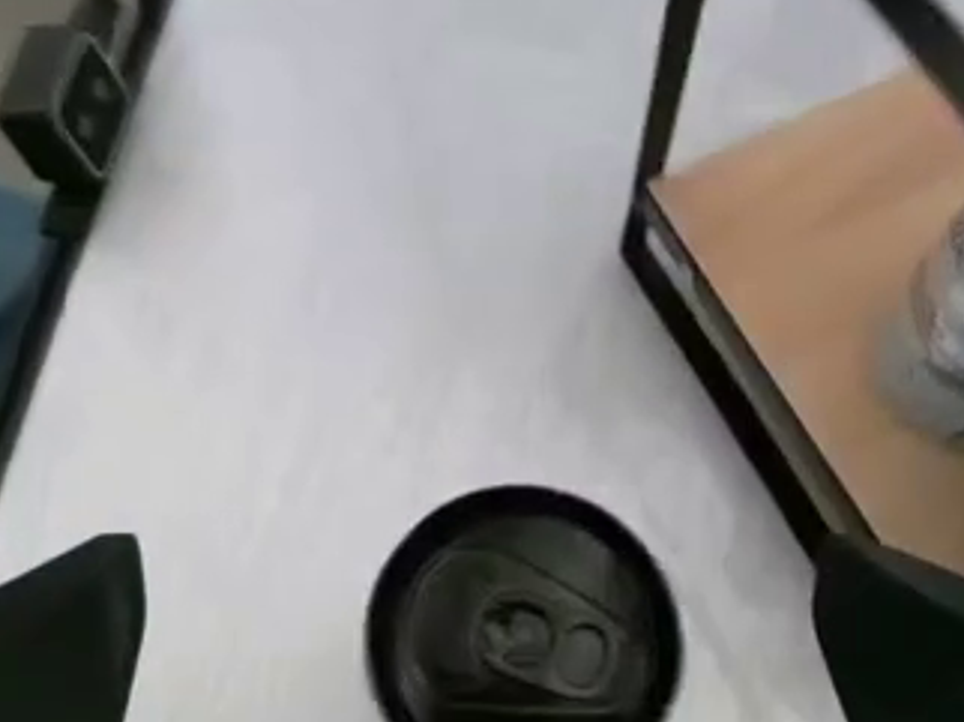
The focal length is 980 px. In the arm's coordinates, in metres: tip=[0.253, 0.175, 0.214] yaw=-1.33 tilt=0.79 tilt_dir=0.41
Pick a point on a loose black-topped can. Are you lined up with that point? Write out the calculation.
Loose black-topped can: at (525, 645)
Going straight down, the gripper lands at: (522, 683)
Offset right in the picture: about 0.002 m
Offset up in the picture: about 0.007 m
Picture right, in the arm's axes = (cos(yaw), sin(yaw)) = (cos(-1.33), sin(-1.33)) = (0.238, -0.971)
Picture up, in the arm's axes = (-sin(yaw), cos(yaw)) = (0.971, 0.238)
Move = offset right * picture right + offset up * picture up = 0.002 * (0.238, -0.971) + 0.007 * (0.971, 0.238) = (0.007, 0.000) m
Target = tip + move = (0.253, 0.175) + (0.007, 0.000) = (0.260, 0.175) m
Length of the move = sqrt(0.007^2 + 0.000^2) = 0.007 m
Lined up (within 0.02 m)? 0.007 < 0.02, so yes
